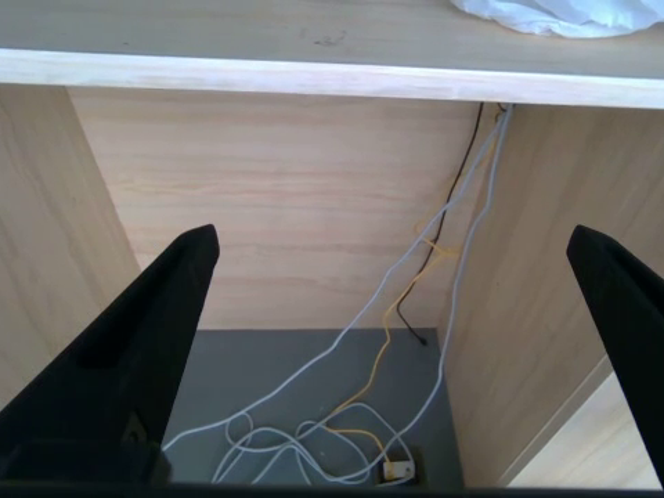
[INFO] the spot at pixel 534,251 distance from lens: 798 millimetres
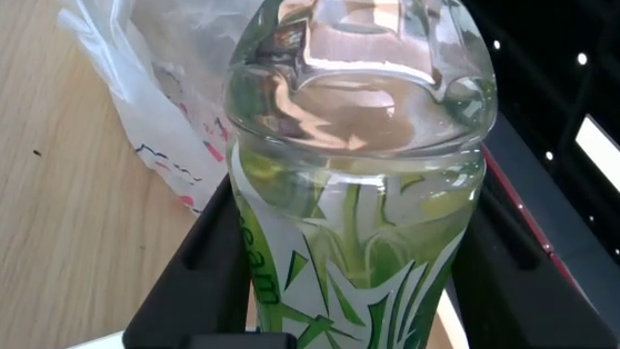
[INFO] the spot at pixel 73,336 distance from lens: 203 millimetres
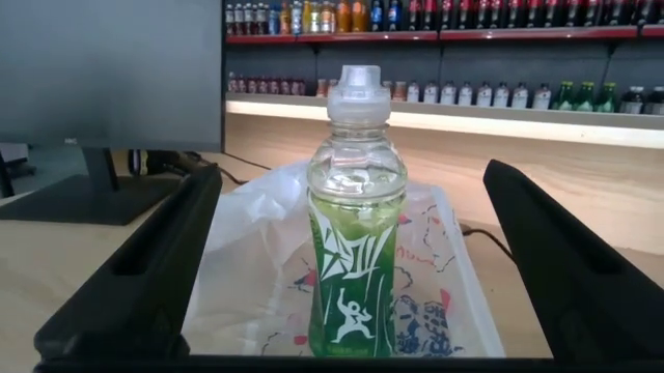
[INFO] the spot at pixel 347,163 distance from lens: 179 millimetres
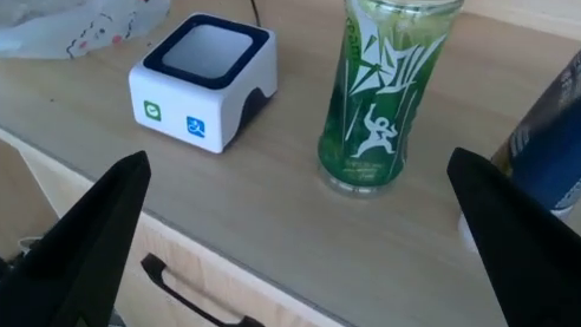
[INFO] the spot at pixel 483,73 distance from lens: 480 millimetres
